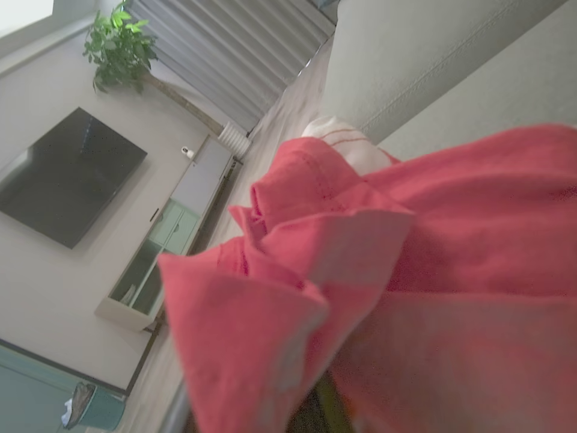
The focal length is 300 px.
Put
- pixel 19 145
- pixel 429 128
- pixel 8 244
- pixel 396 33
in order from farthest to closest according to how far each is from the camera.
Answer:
1. pixel 19 145
2. pixel 8 244
3. pixel 396 33
4. pixel 429 128

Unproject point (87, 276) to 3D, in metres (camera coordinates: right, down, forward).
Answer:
(-1.509, 0.445, 2.041)

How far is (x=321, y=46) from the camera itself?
339.7 centimetres

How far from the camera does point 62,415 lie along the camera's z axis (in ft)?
5.145

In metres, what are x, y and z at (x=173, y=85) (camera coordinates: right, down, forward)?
(-1.421, -1.620, 3.638)

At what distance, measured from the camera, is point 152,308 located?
77.66 inches

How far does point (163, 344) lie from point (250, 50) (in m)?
3.264

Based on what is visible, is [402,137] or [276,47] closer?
[402,137]

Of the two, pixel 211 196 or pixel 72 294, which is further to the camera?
pixel 211 196

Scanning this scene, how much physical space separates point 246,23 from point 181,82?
1070 mm

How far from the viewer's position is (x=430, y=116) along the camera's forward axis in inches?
12.06

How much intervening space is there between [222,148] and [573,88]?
10.393 feet

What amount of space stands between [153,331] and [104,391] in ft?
1.708

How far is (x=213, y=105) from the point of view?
399.1 centimetres

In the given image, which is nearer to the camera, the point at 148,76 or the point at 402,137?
the point at 402,137

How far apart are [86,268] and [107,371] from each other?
30.50 inches

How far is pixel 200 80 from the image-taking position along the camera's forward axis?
3838mm

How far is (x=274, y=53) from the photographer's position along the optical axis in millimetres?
3519

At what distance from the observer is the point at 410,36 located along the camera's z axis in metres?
0.496

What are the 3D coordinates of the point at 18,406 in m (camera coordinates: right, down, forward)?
(-1.733, 1.216, 1.581)

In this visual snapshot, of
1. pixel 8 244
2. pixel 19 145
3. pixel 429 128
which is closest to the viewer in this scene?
pixel 429 128

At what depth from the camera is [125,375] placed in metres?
1.906

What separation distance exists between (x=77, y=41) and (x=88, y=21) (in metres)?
0.305
